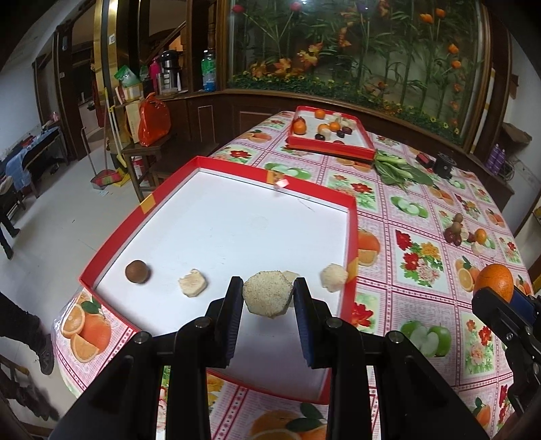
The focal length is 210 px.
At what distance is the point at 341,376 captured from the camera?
1.98 inches

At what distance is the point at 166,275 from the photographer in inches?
7.77

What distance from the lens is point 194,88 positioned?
117.7 cm

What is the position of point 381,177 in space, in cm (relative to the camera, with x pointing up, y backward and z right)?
(10.8, -38.1, 23.6)

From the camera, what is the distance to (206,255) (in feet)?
0.72

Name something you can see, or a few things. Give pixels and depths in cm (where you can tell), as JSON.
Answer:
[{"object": "brown round fruit", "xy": [136, 271], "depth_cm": 17.5}, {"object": "white floor", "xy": [62, 225]}, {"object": "pale six-sided fruit chunk", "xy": [266, 293], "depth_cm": 11.3}]

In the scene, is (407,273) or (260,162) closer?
(407,273)

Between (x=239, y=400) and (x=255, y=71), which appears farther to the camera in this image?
(x=255, y=71)

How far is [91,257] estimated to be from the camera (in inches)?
41.68

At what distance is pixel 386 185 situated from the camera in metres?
0.37

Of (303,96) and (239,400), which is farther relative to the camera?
(303,96)

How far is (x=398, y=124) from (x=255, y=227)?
127.1cm

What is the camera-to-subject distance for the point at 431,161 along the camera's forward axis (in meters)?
0.46

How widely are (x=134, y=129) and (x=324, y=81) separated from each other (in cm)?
128.3

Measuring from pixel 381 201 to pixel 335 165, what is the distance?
12.9 centimetres

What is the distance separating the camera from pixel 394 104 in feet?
3.21

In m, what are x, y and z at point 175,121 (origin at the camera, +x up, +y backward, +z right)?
(0.761, -1.224, -0.654)

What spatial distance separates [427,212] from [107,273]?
0.52 metres
